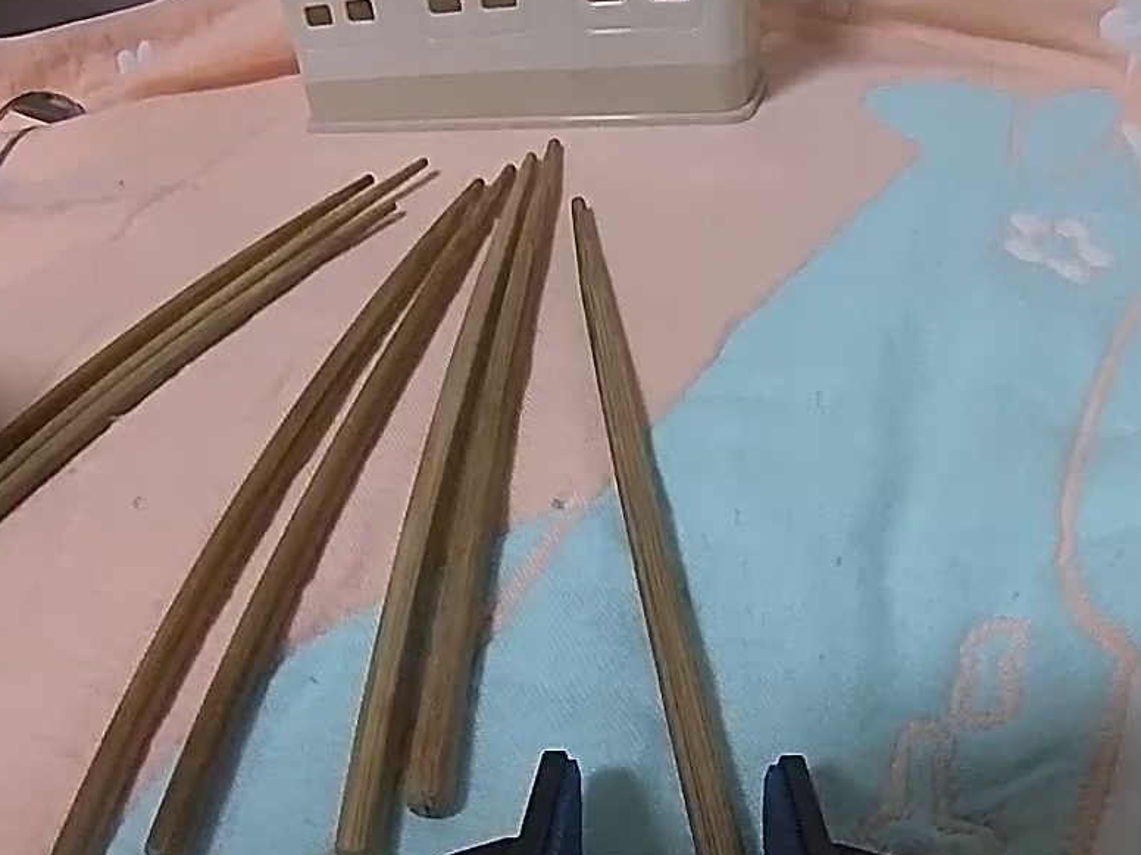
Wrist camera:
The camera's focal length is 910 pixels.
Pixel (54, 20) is 8 cm above the table.
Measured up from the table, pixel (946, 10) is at 2 cm.
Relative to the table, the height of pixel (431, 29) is 4 cm.
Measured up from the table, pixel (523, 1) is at 5 cm.
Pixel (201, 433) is 0 cm above the table.
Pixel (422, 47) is 4 cm above the table.
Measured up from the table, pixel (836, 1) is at 2 cm.
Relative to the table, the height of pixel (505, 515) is 0 cm.
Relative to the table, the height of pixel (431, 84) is 2 cm.
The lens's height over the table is 12 cm.
